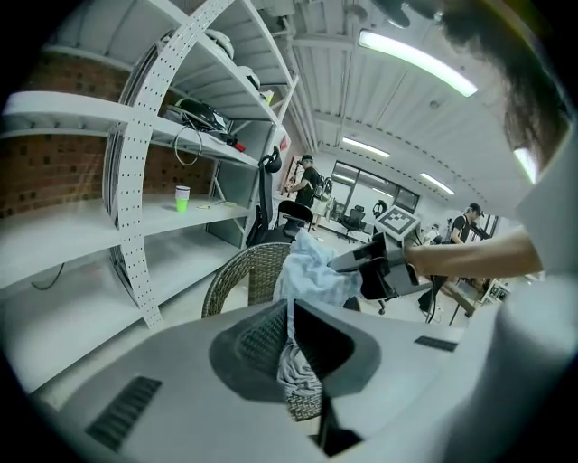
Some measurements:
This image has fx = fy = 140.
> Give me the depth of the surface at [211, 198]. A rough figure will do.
119 cm.
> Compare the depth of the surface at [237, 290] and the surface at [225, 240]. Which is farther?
The surface at [225, 240].
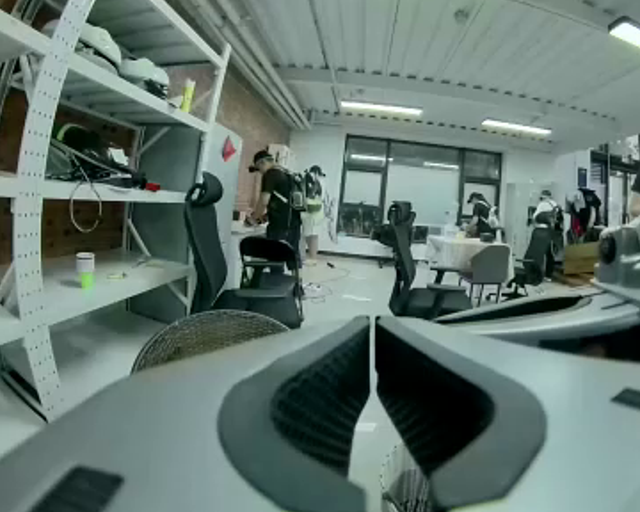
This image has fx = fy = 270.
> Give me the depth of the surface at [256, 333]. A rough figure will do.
95 cm.
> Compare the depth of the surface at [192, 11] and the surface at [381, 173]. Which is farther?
The surface at [381, 173].
